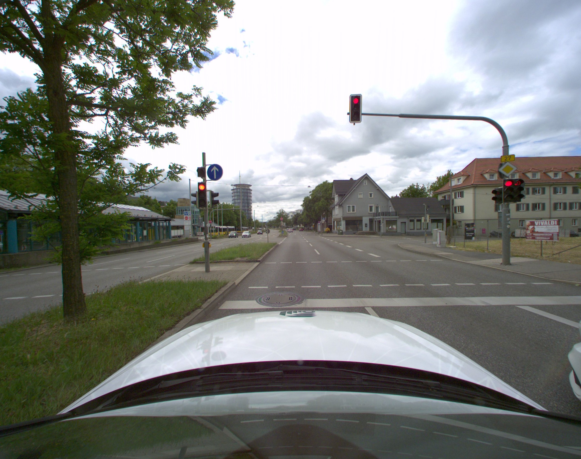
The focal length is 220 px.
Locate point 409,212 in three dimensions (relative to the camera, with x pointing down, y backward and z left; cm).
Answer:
(-277, -3981, -2112)

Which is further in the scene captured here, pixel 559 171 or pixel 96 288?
pixel 559 171

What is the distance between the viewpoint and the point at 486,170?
40410 mm

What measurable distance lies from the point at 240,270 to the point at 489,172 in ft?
166

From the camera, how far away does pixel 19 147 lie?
2629 millimetres

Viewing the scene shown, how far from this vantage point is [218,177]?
775 cm

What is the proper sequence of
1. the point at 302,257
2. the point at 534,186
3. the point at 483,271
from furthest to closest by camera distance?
the point at 534,186 → the point at 302,257 → the point at 483,271

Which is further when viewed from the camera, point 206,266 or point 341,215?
point 341,215

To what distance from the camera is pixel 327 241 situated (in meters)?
24.8

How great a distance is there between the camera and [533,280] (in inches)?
243

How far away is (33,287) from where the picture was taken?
6674 millimetres

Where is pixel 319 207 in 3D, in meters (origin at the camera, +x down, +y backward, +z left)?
(-5.46, -58.55, -6.82)

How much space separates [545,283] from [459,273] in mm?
1843

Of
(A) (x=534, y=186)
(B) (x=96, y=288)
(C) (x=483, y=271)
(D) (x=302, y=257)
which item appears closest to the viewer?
(B) (x=96, y=288)

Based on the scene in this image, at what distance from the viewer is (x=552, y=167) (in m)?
40.3

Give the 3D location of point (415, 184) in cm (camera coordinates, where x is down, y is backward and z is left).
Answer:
(-997, -4983, -2764)

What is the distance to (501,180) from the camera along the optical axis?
39.2 metres

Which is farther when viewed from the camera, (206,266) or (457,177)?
(457,177)

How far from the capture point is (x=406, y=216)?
3935 cm

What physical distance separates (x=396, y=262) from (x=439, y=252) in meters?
3.90

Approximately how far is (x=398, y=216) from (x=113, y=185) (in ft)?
137

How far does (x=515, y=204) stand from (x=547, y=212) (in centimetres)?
606

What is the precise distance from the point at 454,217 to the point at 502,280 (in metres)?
46.4
